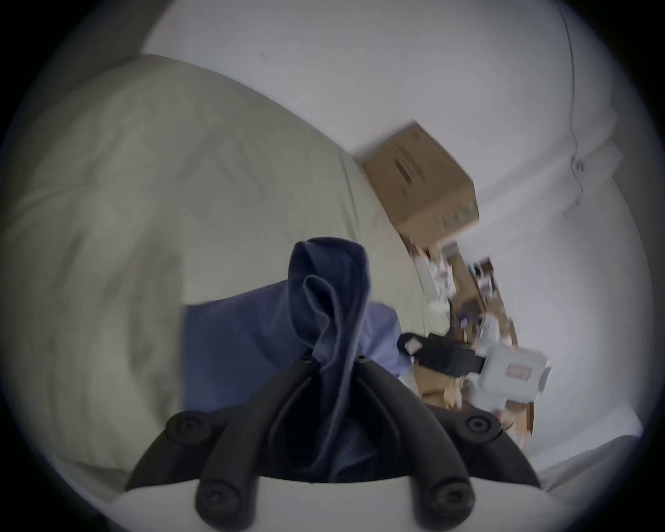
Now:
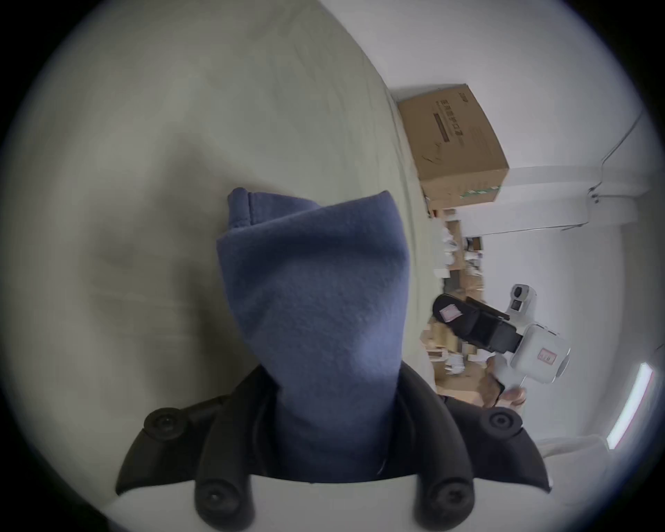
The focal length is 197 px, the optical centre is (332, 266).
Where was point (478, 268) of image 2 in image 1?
[495, 290]
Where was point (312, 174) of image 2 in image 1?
[210, 251]
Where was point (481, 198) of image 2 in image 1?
[463, 221]
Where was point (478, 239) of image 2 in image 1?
[488, 260]
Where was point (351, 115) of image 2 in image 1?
[266, 194]
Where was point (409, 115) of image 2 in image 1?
[371, 168]
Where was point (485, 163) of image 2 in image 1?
[447, 187]
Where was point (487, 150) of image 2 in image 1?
[447, 172]
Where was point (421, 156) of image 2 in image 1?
[390, 203]
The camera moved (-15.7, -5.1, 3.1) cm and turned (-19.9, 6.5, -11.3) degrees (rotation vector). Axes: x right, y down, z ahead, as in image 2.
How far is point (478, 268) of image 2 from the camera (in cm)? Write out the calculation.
Same point in image 1: (495, 290)
Lens distortion: too large to triangulate
Depth: about 227.6 cm
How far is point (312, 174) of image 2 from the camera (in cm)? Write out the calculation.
Same point in image 1: (210, 251)
Lens distortion: too large to triangulate
Depth: about 15.5 cm
